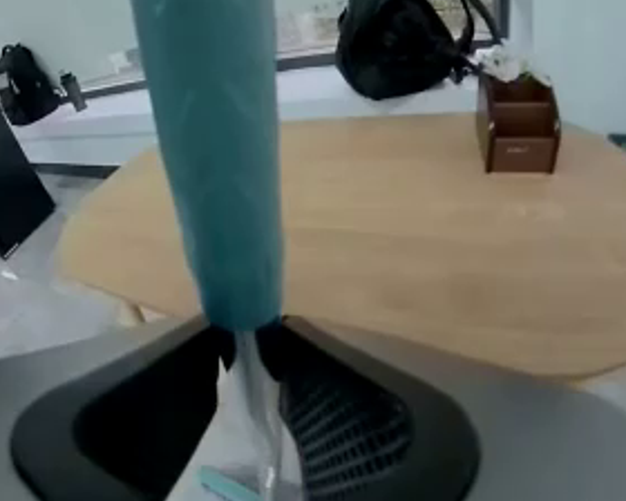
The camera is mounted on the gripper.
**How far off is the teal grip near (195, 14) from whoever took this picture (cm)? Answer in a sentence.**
That's 4.7 centimetres.

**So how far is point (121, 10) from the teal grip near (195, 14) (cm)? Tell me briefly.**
Just about 157.7 centimetres.

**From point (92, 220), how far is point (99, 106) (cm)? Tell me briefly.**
125.2 centimetres

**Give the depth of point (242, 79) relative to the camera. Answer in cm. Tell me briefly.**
Close to 5.7 centimetres.

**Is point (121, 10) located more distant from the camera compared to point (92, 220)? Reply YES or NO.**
YES

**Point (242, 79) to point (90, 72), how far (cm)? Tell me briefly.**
Roughly 190.3 centimetres in a straight line.

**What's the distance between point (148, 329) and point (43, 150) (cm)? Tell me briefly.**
232.2 centimetres

